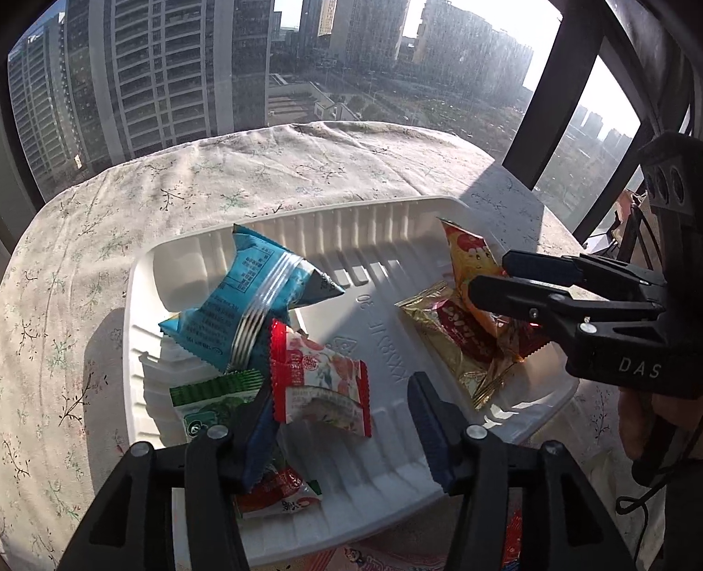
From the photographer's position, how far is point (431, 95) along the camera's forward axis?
1.460 feet

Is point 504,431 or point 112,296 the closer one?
point 504,431

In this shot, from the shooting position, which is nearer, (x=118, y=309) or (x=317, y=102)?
(x=118, y=309)

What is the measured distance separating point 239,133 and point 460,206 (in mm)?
305

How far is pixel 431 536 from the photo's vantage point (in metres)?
0.104

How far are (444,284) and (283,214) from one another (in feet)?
0.419

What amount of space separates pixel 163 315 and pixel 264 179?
0.572 feet

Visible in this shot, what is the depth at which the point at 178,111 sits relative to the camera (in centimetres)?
30.4

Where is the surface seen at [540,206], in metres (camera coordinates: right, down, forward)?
(0.298, -0.130, 0.360)

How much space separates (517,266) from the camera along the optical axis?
0.564 feet

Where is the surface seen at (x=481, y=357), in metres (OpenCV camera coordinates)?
(0.079, 0.043, 0.154)

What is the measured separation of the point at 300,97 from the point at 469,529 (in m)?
0.501

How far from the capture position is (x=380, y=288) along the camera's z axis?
7.98 inches

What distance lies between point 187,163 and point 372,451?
0.351 metres

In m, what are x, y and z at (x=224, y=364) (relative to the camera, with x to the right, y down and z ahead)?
(-0.065, 0.040, 0.130)

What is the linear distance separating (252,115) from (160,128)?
0.491 feet

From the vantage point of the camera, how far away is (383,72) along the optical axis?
0.384 metres

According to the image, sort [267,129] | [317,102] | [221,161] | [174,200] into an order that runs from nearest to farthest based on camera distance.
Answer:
[174,200] < [221,161] < [267,129] < [317,102]

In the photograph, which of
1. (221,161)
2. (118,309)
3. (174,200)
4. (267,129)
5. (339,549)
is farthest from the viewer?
(267,129)

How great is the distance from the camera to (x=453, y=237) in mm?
197

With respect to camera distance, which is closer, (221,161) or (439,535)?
(439,535)

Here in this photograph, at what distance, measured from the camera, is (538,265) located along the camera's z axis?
0.532 ft

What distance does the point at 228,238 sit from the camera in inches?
7.10
